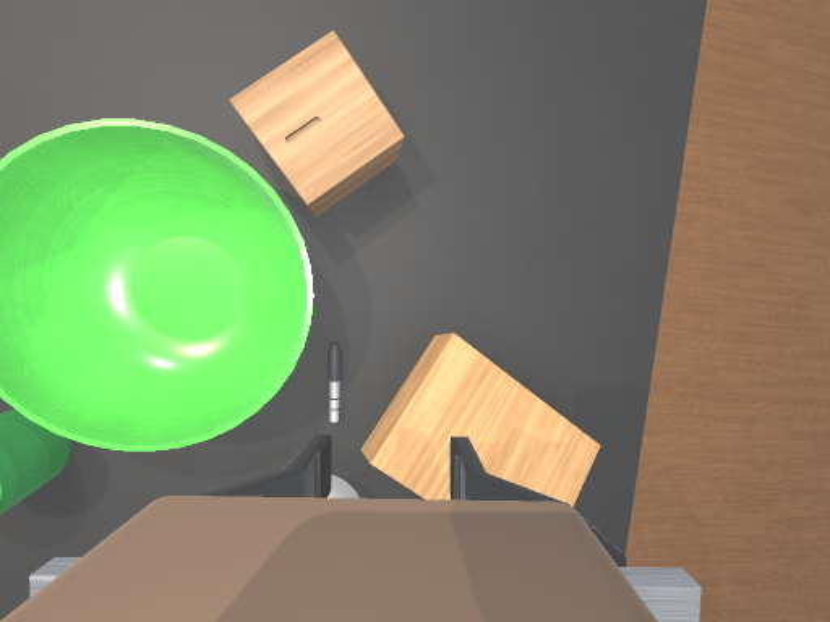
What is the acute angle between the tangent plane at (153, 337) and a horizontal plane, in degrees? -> roughly 8°
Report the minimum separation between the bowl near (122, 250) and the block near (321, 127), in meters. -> roughly 0.011 metres
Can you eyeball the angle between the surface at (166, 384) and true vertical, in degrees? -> roughly 47°
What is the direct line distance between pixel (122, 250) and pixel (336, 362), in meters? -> roughly 0.148 metres
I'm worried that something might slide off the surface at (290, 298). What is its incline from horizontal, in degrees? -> roughly 50°
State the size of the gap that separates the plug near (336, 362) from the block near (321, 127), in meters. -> roughly 0.085 metres
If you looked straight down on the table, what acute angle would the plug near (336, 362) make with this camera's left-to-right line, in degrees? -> roughly 88°
